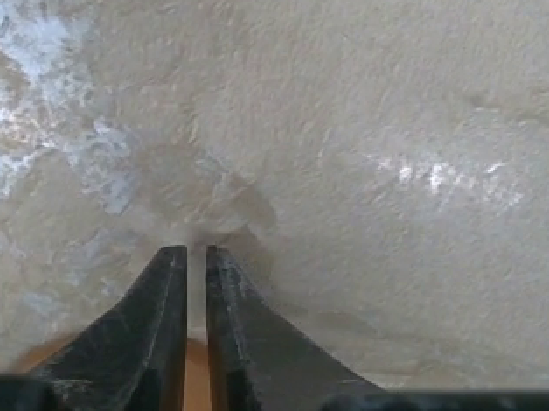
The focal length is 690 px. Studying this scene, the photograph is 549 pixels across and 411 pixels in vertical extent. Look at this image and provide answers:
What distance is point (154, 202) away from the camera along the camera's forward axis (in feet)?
0.51

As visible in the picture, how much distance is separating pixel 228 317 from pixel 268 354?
0.02 meters

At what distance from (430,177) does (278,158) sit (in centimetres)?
3.3

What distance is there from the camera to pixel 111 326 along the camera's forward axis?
0.316 ft

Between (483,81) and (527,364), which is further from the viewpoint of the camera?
(527,364)

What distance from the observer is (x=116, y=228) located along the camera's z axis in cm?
15.7

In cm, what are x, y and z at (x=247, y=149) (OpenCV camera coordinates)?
(-0.6, -1.2, 15.1)

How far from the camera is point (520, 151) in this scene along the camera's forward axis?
0.15m

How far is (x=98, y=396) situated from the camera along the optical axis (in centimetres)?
7.0

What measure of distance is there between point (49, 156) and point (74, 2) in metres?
0.04

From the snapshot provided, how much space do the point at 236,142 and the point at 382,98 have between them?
0.106 ft

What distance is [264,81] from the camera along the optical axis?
146mm

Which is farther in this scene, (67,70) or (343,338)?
(343,338)

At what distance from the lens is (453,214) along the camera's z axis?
0.16 m

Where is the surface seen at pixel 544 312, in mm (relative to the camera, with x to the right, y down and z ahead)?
(62, 25, 167)

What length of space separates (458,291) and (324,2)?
0.239 ft

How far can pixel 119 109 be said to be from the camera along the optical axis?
5.79 inches

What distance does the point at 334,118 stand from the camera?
0.15 m

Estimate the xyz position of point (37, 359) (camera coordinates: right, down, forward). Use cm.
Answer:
(-5.9, 3.9, 16.9)

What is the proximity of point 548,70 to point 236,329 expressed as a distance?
9.1cm

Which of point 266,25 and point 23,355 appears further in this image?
point 23,355
